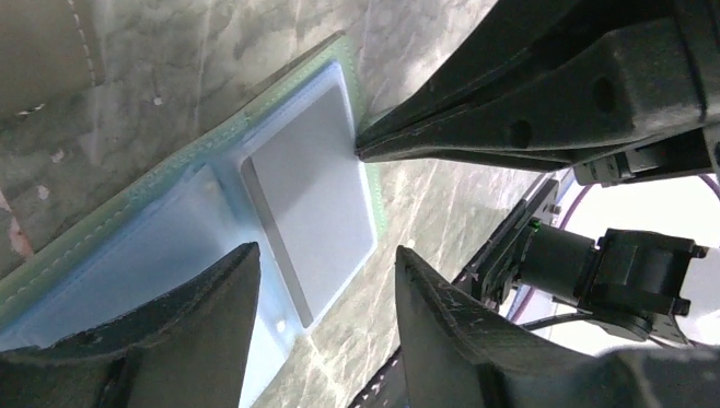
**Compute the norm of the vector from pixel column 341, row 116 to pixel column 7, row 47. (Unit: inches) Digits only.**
4.8

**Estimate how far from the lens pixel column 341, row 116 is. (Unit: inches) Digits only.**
7.4

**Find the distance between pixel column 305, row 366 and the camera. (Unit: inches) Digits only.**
8.9

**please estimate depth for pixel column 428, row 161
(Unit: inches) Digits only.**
10.6

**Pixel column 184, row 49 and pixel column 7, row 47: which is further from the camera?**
pixel column 184, row 49

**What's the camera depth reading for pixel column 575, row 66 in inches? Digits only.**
4.2

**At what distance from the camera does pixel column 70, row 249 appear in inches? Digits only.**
4.6

